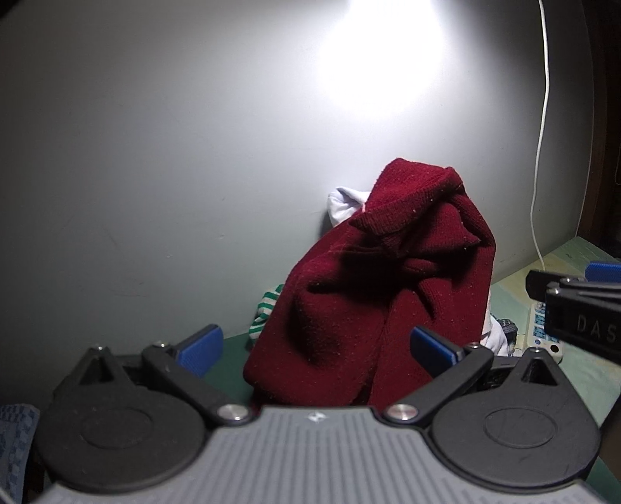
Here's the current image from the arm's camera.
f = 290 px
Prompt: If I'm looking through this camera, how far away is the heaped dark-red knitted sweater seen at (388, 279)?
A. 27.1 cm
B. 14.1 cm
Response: A

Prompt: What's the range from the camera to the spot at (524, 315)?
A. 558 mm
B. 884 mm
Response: A

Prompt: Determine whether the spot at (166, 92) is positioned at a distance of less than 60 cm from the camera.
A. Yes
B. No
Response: A

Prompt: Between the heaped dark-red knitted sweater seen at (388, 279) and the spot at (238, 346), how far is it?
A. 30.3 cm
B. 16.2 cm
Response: A

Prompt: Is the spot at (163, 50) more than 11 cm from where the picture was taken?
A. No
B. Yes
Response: B

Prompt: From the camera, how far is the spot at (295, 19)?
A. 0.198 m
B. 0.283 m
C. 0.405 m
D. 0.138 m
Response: B

